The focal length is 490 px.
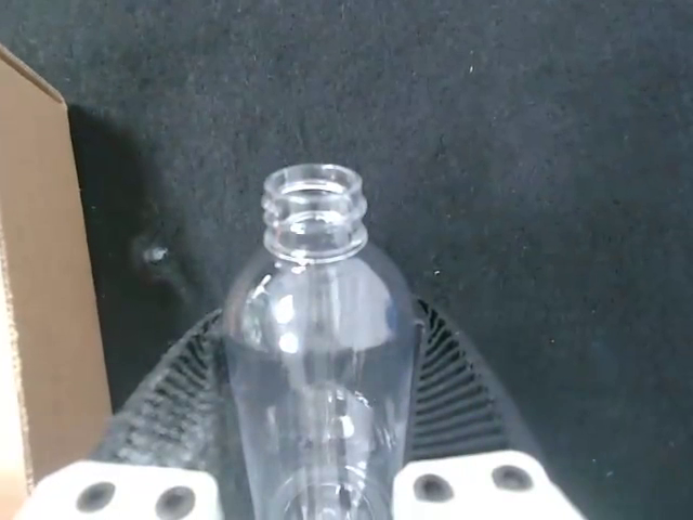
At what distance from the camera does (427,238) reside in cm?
18.0

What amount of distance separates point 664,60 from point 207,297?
0.192 meters

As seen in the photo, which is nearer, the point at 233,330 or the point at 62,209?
the point at 233,330

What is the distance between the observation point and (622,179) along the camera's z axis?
17.8 centimetres

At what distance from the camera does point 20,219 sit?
0.144 metres

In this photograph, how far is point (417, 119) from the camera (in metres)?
0.185

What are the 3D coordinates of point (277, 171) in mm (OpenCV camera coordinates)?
(-24, -32, 185)

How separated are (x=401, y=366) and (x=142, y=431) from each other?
5.6cm

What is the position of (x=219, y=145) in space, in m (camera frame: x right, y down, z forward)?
(-0.047, -0.042, 0.189)

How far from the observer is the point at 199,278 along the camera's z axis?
0.182 metres

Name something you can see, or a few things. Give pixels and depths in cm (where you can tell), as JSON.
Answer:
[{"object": "box wall", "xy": [38, 282], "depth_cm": 14.6}, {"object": "uncapped bottle", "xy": [316, 271]}]

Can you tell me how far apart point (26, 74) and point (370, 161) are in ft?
0.401

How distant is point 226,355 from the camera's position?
0.115 meters

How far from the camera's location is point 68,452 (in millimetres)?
143

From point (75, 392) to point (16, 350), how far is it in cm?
3.1

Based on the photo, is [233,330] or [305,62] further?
[305,62]

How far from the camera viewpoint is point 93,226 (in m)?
0.187
